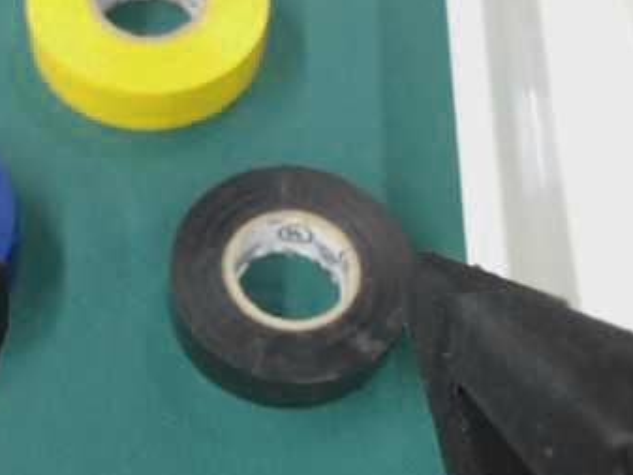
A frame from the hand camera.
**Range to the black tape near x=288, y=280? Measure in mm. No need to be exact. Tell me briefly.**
Close to 344 mm.

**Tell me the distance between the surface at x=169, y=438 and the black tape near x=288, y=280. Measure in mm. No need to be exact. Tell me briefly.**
Around 58 mm.

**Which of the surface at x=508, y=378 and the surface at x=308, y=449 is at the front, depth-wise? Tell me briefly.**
The surface at x=508, y=378 is closer to the camera.

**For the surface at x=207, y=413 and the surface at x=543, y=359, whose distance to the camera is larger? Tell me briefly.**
The surface at x=207, y=413 is deeper.

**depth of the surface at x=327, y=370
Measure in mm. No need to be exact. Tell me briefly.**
Approximately 313 mm.

